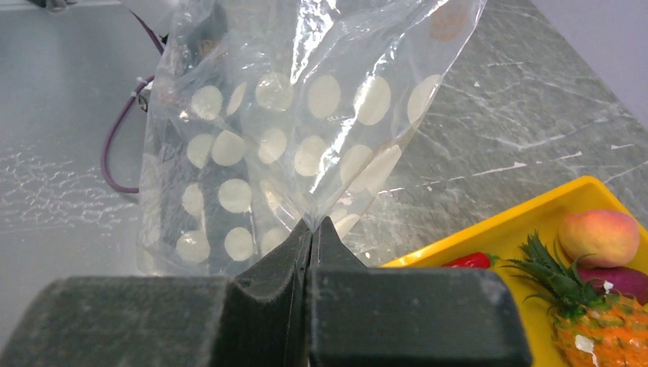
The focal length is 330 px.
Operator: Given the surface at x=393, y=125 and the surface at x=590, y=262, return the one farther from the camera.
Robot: the surface at x=590, y=262
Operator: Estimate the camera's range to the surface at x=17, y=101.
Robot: roughly 0.500 m
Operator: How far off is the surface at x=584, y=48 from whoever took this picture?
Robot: roughly 0.679 m
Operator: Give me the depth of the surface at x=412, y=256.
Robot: roughly 0.368 m
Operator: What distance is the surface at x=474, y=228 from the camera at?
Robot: roughly 0.393 m
